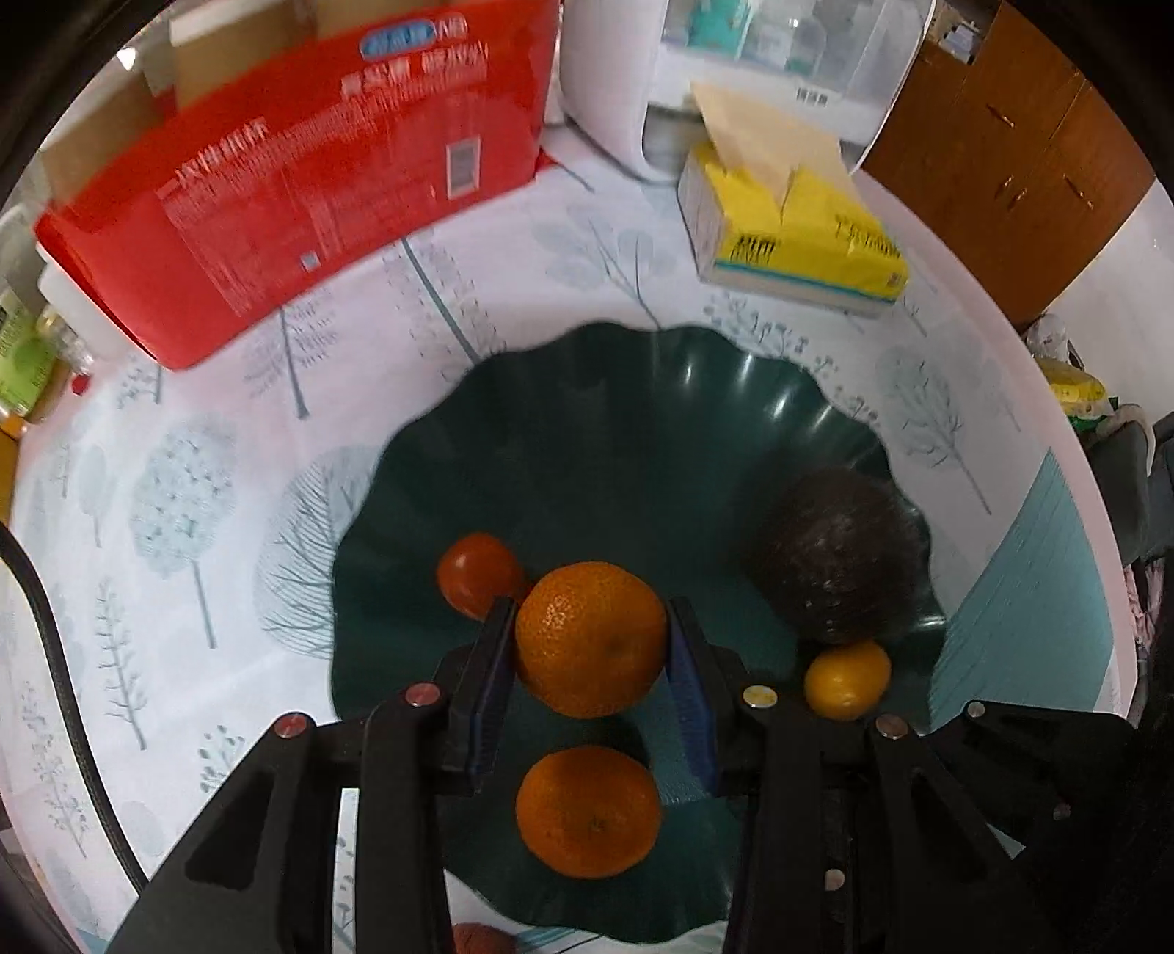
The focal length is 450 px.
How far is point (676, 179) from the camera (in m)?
0.255
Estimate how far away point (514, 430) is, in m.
0.170
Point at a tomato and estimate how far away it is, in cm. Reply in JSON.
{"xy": [478, 568], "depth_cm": 13.6}
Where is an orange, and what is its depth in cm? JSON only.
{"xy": [588, 803], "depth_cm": 10.5}
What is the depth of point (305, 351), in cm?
19.0
